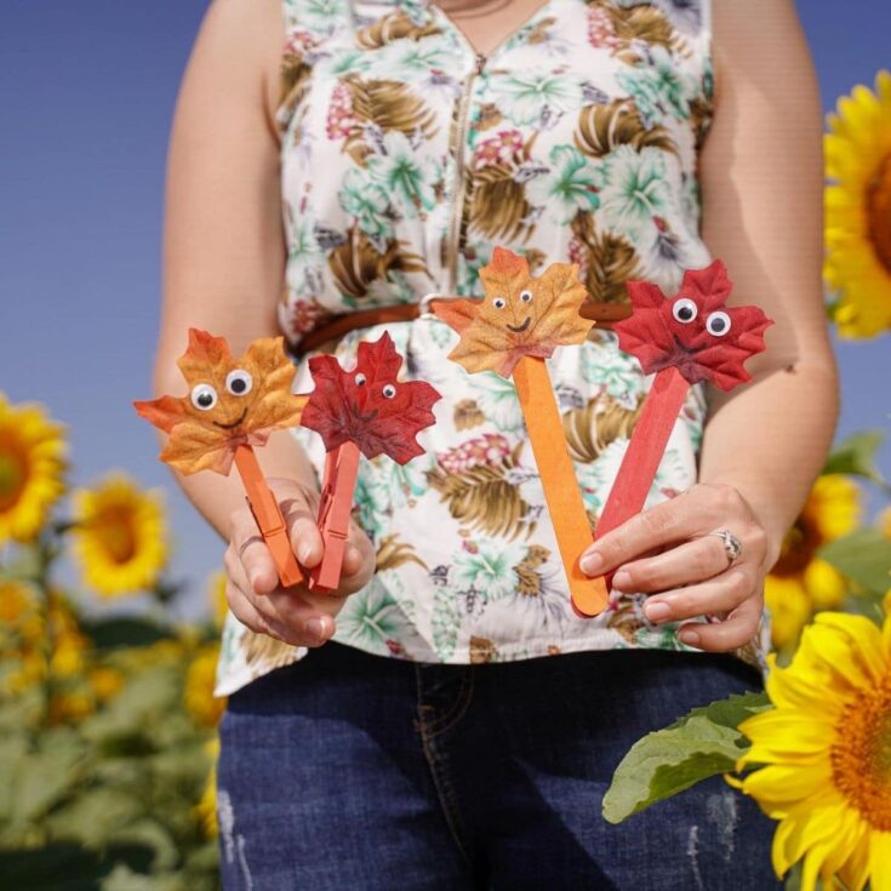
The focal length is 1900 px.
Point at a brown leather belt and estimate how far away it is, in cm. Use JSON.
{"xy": [416, 310], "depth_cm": 136.2}
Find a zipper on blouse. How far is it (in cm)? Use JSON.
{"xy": [461, 173], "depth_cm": 134.4}
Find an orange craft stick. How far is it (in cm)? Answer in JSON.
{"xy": [558, 480], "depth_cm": 101.3}
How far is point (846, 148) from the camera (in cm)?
144.5
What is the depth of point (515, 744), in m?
1.249
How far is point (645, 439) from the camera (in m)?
1.014
